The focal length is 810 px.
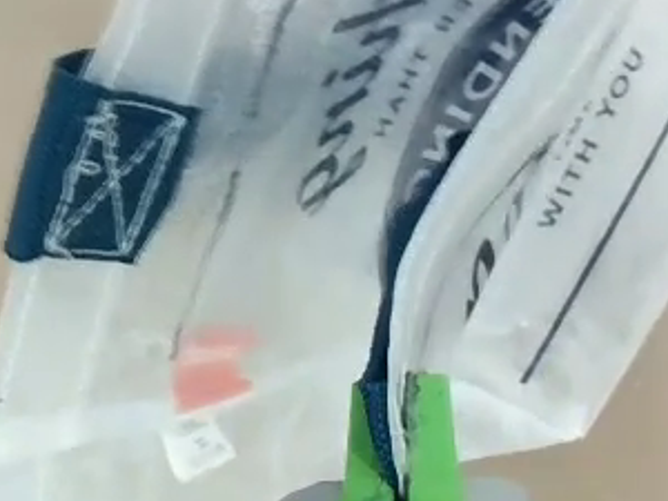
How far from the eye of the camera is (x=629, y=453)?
379mm

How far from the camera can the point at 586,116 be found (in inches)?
13.94

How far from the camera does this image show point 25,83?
0.395 m

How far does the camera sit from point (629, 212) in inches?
14.13

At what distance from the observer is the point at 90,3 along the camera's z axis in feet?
1.254

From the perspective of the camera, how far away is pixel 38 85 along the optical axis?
394 mm

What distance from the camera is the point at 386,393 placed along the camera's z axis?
133 mm
